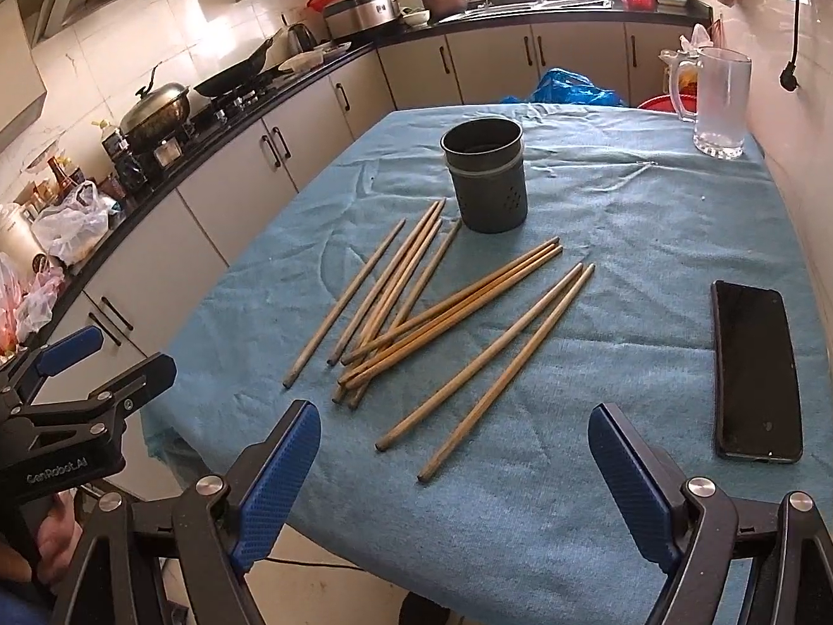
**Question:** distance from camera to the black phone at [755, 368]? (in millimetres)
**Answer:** Around 228 mm

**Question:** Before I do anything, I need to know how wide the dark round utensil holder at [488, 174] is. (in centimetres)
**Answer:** Around 7.2 cm

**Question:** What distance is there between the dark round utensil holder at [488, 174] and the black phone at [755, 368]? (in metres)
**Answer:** Around 0.288 m

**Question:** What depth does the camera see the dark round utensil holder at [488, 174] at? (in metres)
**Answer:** Around 0.350 m

